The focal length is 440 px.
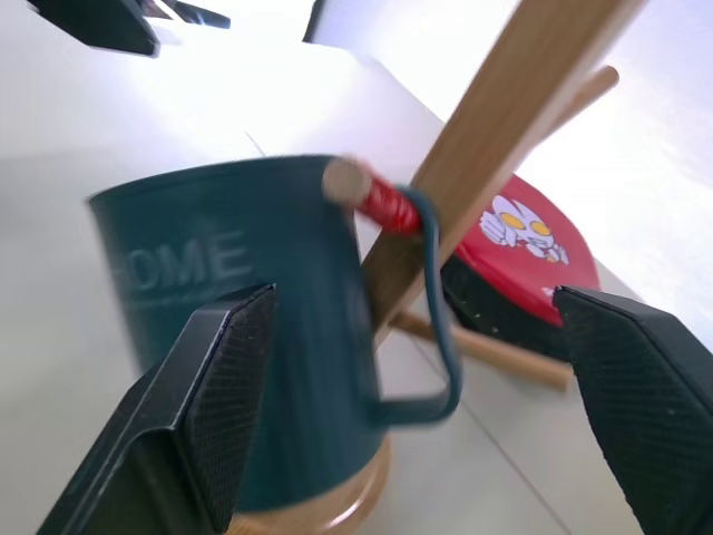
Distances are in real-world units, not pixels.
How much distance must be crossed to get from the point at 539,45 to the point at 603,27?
15 millimetres

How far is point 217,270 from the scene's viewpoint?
0.107 m

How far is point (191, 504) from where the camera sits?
0.062 metres

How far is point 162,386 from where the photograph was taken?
0.062m

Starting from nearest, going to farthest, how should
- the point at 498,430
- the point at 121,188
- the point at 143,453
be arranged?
the point at 143,453 < the point at 121,188 < the point at 498,430

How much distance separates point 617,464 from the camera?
0.076 metres

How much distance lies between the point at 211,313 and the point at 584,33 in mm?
113

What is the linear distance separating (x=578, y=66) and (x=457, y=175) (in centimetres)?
4.2

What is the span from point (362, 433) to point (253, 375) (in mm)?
66

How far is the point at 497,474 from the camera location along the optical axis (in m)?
0.289

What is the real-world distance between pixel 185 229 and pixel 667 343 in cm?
9.9

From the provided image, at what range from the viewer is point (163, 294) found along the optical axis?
0.119 meters

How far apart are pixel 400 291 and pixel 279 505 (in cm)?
7.5

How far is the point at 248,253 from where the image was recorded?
106 mm

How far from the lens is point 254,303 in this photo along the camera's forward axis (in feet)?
0.292

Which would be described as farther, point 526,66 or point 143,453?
point 526,66

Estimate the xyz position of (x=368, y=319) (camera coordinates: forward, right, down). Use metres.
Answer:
(0.146, 0.006, 0.017)

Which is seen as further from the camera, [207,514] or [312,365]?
[312,365]

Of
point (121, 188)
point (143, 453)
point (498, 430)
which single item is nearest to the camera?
point (143, 453)

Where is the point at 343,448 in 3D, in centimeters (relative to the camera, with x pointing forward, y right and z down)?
(13.1, -0.2, 5.4)

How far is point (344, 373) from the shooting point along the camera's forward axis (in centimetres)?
13.0

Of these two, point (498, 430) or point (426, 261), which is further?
point (498, 430)

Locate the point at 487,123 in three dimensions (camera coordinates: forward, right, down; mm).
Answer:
(127, 40, -42)
